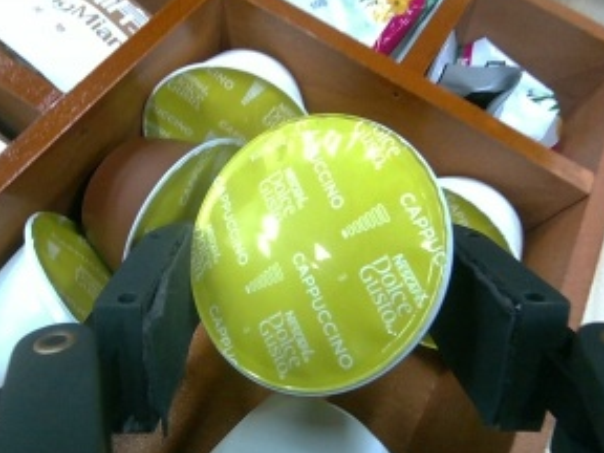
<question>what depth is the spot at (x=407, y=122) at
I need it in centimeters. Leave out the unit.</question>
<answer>14</answer>
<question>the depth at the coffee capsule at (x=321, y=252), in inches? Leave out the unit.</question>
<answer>3</answer>
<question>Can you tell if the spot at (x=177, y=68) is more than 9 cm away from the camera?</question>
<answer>Yes.</answer>
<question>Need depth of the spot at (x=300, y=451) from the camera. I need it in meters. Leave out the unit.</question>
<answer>0.09</answer>
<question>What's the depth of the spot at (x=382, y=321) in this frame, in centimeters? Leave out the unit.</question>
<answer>7</answer>
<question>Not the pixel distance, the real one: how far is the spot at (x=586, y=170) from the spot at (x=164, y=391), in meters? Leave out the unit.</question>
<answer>0.12</answer>
